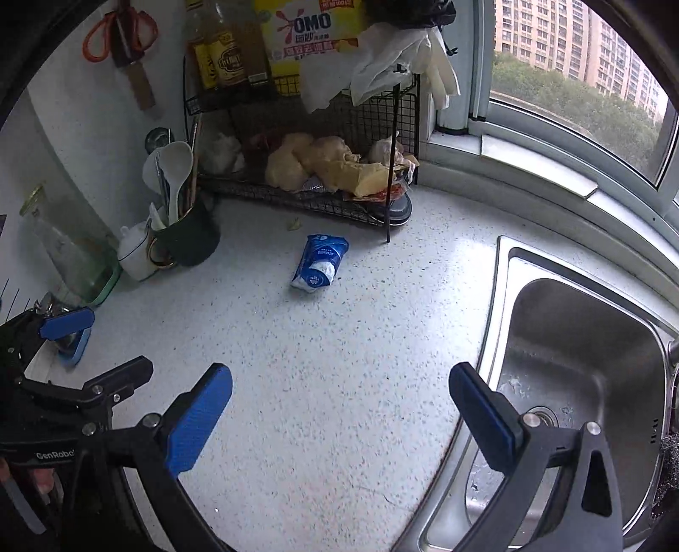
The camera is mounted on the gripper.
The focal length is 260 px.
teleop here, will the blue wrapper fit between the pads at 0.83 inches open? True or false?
false
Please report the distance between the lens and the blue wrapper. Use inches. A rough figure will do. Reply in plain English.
The depth of the blue wrapper is 11 inches.
